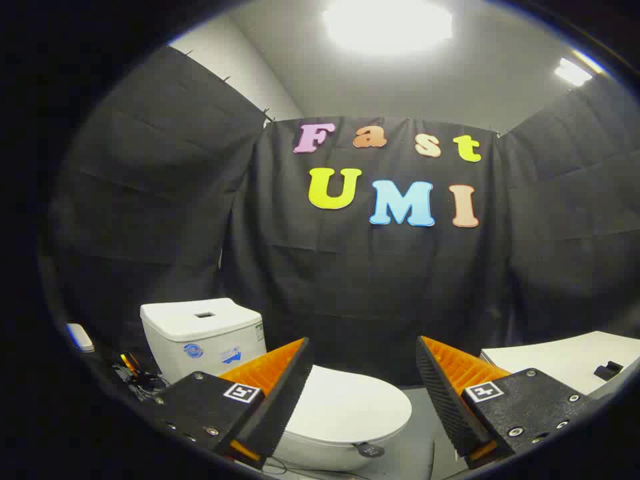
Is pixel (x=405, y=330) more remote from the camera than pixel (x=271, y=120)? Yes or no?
No
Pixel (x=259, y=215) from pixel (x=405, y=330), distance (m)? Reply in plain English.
It comes to 1.13m.
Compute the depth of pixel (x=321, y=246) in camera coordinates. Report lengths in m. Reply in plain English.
The depth is 1.20m.
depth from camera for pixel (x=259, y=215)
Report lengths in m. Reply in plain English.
About 1.30m from the camera.
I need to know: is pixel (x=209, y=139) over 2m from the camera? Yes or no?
No
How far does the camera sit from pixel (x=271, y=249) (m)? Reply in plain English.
Around 1.26m.
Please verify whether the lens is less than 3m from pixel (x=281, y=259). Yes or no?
Yes
